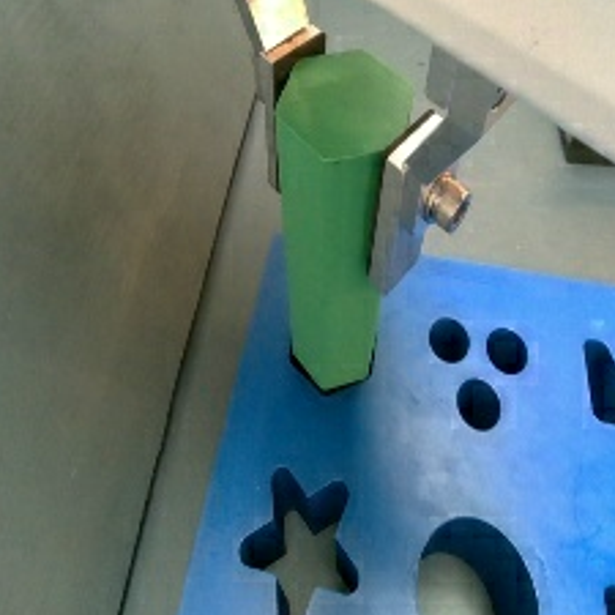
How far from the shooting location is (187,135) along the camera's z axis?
0.972 feet

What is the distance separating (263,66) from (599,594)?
0.180m

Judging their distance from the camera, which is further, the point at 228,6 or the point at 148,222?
the point at 228,6

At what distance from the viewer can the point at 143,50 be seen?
0.284 m

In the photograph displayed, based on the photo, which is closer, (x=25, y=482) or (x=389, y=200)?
(x=389, y=200)

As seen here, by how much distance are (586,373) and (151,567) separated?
0.217 m

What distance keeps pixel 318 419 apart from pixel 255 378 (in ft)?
0.108

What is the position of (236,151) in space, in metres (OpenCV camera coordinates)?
(-0.055, -0.090, 0.330)

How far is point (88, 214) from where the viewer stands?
23.1 cm

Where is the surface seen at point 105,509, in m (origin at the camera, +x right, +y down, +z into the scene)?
(-0.097, 0.073, 0.206)

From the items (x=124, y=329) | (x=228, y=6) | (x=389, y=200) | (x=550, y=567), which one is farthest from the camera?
(x=228, y=6)

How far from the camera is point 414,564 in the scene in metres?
0.161

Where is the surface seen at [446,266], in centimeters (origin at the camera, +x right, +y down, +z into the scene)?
(7.2, -1.6, 21.9)

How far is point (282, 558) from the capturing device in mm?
209

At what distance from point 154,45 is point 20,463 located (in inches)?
8.49

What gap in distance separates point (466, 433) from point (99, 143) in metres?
0.227

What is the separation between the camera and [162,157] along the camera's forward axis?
0.907 ft

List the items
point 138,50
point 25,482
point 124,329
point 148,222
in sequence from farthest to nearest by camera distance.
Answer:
point 138,50, point 148,222, point 124,329, point 25,482

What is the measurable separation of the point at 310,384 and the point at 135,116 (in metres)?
0.176

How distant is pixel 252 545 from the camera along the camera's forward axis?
176 millimetres

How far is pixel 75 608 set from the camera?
0.615ft

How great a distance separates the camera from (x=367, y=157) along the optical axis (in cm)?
11.2

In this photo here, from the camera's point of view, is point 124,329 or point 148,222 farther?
point 148,222
